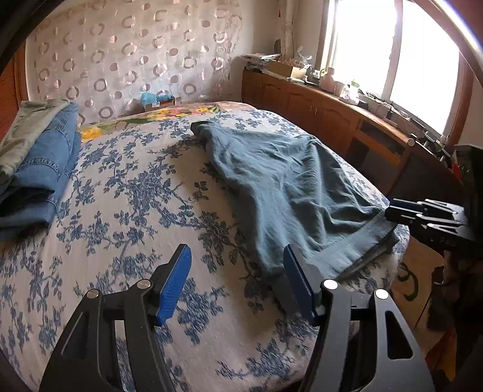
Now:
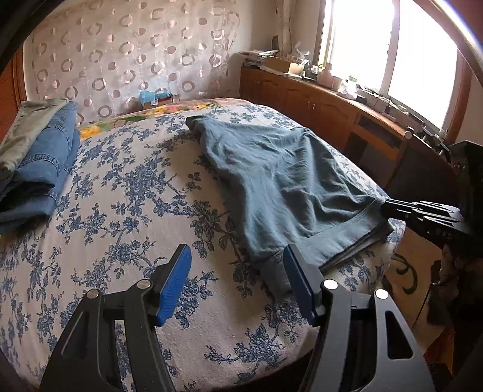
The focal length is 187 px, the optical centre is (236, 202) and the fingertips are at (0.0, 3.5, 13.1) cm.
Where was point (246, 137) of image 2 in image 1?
[253, 144]
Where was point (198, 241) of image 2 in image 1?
[206, 254]
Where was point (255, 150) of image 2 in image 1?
[263, 159]
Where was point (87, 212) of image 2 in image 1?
[89, 220]
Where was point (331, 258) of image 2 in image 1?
[341, 273]
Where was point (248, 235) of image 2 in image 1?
[260, 250]
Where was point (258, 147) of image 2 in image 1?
[266, 156]
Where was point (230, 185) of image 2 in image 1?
[238, 196]
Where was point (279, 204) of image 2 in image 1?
[288, 216]
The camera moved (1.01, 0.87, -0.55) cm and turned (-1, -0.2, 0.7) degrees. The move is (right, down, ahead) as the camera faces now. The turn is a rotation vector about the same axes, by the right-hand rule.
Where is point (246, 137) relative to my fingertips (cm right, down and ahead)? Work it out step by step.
In image 1: (253, 144)
Lens distortion: small
With the camera's turn undone = (253, 144) rotated by (1, 0.2, -0.7) degrees = (253, 140)
Parallax in x = 253 − 246 = 7 px, too small to triangulate
Depth by eye ≈ 28.1 cm
Right of the camera ≈ 1.5 cm
Down from the camera ≈ -10.3 cm
Offset = (right, down, depth) − fingertips = (1.5, -10.3, 28.1) − (0.0, 3.5, 13.1) = (1.5, -13.8, 15.0) cm
Between the fingers? no
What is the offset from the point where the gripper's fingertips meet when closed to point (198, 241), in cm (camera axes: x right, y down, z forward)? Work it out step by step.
In image 1: (206, 254)
Lens distortion: too large to triangulate
Depth by eye ≈ 16.8 cm
Right of the camera ≈ -3.6 cm
Down from the camera ≈ 3.6 cm
Offset = (right, down, depth) − fingertips = (-3.6, 3.6, 16.8) − (0.0, 3.5, 13.1) = (-3.6, 0.1, 3.7) cm
Between the fingers? no
